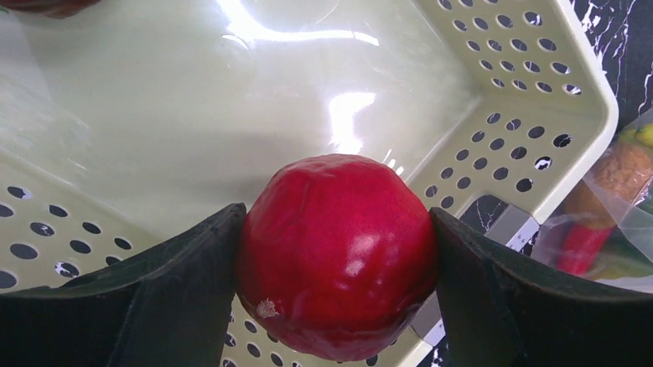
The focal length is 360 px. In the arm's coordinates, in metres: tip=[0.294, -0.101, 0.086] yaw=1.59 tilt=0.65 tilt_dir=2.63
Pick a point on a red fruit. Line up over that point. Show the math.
Red fruit: pixel (336, 260)
Where the gripper would land: (335, 212)
Error right in the picture ≈ -0.017 m
Error up in the picture ≈ 0.008 m, ignoring height (the point only appears below the landing spot because of the viewpoint)
Picture right, in the arm's axes = (cos(yaw), sin(yaw)) = (cos(1.59), sin(1.59)) = (-0.019, 1.000)
Picture up, in the arm's axes = (-sin(yaw), cos(yaw)) = (-1.000, -0.019)
Move = error right × picture right + error up × picture up = -0.017 × (-0.019, 1.000) + 0.008 × (-1.000, -0.019) = (-0.008, -0.017) m
New position = tip + move = (0.294, -0.101) + (-0.008, -0.017) = (0.286, -0.118) m
Length of the move = √((-0.008)² + (-0.017)²) = 0.019 m
Already lined up (within 0.02 m)? 0.019 < 0.02, so yes
